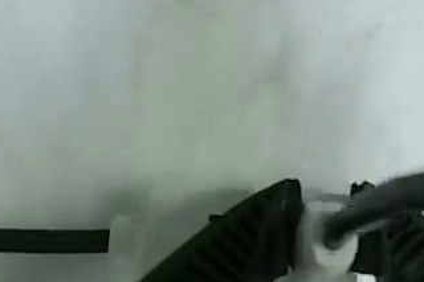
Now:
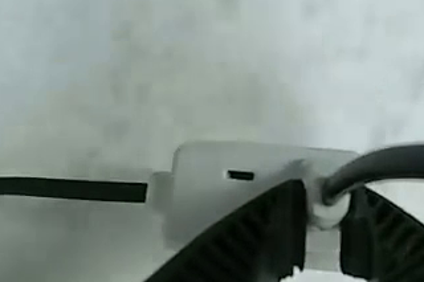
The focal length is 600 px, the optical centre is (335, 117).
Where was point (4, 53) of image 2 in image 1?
out of view
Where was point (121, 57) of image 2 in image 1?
out of view
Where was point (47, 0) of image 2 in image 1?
out of view
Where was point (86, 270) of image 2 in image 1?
[148, 168]
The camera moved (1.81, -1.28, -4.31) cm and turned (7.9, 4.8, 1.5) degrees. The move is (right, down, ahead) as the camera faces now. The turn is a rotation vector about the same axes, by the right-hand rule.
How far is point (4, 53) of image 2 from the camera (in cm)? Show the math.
In image 1: out of view, so can't triangulate
Estimated depth ≈ 20.4 cm
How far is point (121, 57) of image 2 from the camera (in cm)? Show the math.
In image 1: out of view, so can't triangulate
Estimated depth ≈ 21.0 cm
